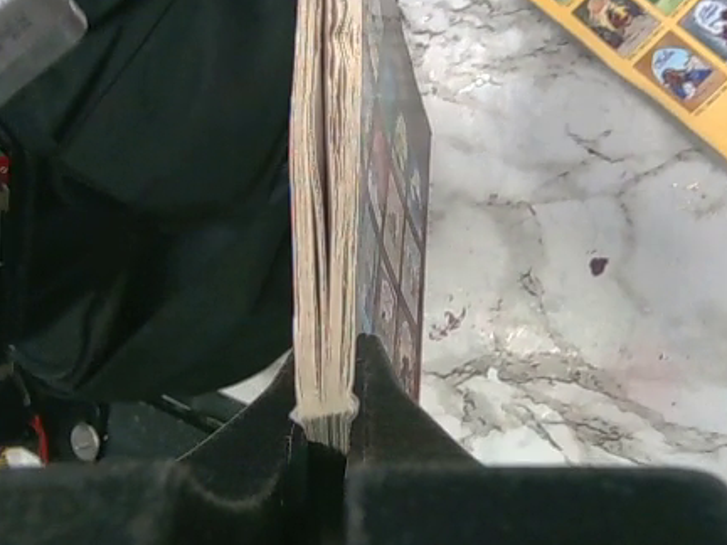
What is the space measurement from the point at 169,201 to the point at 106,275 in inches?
2.07

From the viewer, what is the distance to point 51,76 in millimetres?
405

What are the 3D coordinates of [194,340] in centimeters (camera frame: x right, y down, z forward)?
(-8.2, 3.3, 32.2)

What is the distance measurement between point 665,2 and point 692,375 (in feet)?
0.53

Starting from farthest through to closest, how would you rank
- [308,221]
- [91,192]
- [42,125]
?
[42,125]
[91,192]
[308,221]

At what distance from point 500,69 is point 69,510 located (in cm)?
31.6

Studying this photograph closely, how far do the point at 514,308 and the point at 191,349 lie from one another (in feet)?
0.53

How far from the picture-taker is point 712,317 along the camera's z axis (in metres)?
0.28

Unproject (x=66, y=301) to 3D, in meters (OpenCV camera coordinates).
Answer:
(-0.125, 0.012, 0.278)

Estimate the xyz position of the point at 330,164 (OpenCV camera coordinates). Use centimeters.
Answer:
(-0.5, -1.8, 10.9)

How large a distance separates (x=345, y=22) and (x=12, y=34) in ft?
0.32

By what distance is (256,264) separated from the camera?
1.004ft

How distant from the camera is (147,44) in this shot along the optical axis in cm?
38.2

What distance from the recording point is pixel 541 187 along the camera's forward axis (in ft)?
1.03

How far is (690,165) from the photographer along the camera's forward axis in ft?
0.92

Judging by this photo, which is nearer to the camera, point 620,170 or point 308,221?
point 308,221

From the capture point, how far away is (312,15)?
11.1 cm

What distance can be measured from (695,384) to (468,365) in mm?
107

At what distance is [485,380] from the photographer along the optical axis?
0.34 meters

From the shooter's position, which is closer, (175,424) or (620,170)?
(620,170)

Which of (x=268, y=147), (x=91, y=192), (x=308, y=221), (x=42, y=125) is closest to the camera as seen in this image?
(x=308, y=221)

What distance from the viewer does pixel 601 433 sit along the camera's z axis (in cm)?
31.2

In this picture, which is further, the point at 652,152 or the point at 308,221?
the point at 652,152
